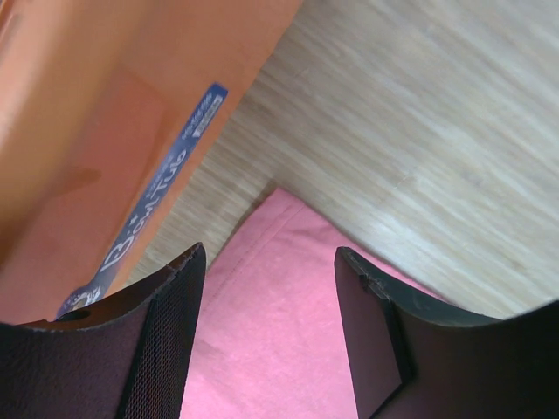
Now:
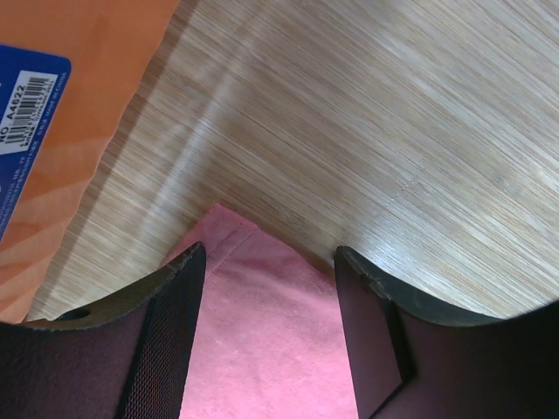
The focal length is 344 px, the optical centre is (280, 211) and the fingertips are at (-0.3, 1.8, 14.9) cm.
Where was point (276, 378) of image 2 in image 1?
[311, 321]
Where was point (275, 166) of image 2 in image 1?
[317, 163]
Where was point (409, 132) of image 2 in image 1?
[404, 141]
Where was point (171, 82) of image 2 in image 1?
[252, 109]
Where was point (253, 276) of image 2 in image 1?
[299, 241]
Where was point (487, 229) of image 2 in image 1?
[459, 209]
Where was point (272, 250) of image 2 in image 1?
[313, 221]
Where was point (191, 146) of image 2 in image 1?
[262, 150]
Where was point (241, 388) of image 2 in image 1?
[285, 329]
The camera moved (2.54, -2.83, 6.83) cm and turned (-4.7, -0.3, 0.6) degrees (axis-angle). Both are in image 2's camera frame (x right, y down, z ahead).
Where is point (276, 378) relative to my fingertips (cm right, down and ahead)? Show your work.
In image 1: (311, 321)
Lens distortion: small
Without the rotation = (311, 321) rotated by (4.7, 0.3, -0.6) degrees = (313, 290)
Disparity in y = 290 − 378 = -88 px
Pixels from centre = 290 − 211 = 79 px
Depth = (focal length × move down − pixels from centre × move ahead) / disparity = (344 × (-2.83) − 79 × 6.83) / (-88) = (-973.52 − 539.57) / (-88) = -1513.09 / (-88) = 17.2 cm
Right of the camera = (x − centre x) × depth / focal length = (276 − 280) × 17.2 / 344 = -0.2 cm
Down from the camera = (y − centre y) × depth / focal length = (378 − 211) × 17.2 / 344 = 8.3 cm
Offset = (right, down, depth) − fingertips = (-0.2, 8.3, 17.2) − (-0.3, 1.8, 14.9) = (0.1, 6.5, 2.3) cm
Would closing now pinch that exact spot? no
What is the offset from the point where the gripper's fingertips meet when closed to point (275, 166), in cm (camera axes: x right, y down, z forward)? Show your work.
In image 1: (317, 163)
Lens distortion: small
Without the rotation = (317, 163) rotated by (4.7, 0.3, -0.6) degrees = (319, 133)
Disparity in x = 319 − 275 = 44 px
Pixels from centre = 319 − 280 = 39 px
Depth = (focal length × move right − pixels from centre × move ahead) / disparity = (344 × 2.54 − 39 × 6.83) / 44 = (873.76 − 266.37) / 44 = 607.39 / 44 = 13.8 cm
Right of the camera = (x − centre x) × depth / focal length = (275 − 280) × 13.8 / 344 = -0.2 cm
Down from the camera = (y − centre y) × depth / focal length = (166 − 211) × 13.8 / 344 = -1.8 cm
Offset = (right, down, depth) − fingertips = (-0.2, -1.8, 13.8) − (-0.3, 1.8, 14.9) = (0.1, -3.6, -1.1) cm
Would closing now pinch that exact spot? no
